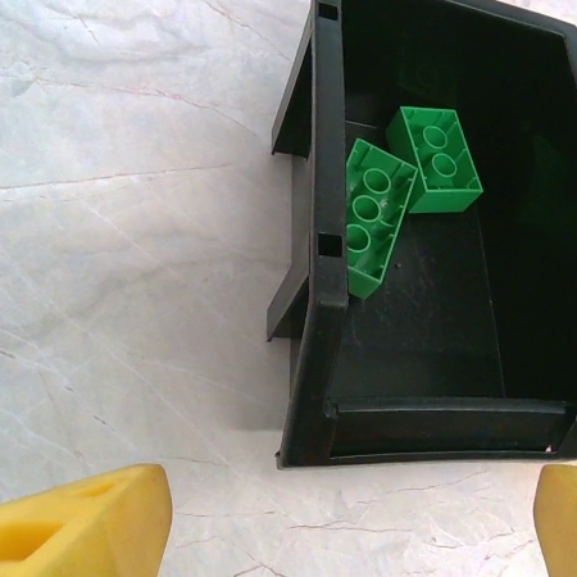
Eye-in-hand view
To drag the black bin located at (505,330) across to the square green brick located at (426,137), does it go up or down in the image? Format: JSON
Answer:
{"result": "up"}
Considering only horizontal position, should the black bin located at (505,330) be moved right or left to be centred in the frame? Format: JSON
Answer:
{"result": "left"}
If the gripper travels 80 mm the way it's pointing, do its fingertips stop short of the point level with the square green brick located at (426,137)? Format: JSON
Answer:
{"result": true}
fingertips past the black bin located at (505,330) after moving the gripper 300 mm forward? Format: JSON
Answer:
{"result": true}
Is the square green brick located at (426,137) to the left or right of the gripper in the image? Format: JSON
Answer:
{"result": "right"}
